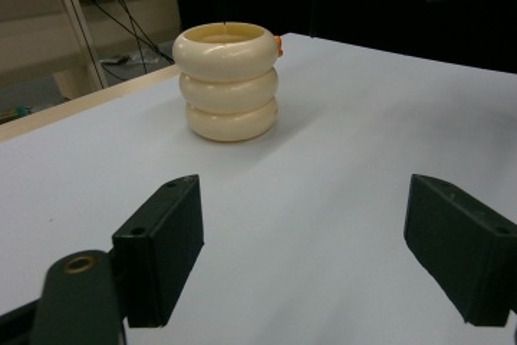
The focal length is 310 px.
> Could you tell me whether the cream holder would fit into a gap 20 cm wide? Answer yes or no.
Yes.
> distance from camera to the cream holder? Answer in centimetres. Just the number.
27.2
